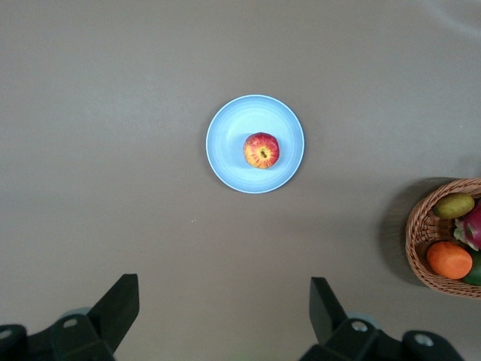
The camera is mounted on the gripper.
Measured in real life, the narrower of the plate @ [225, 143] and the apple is the apple.
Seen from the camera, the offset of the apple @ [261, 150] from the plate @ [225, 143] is 72 mm right, 22 mm down and 56 mm back.
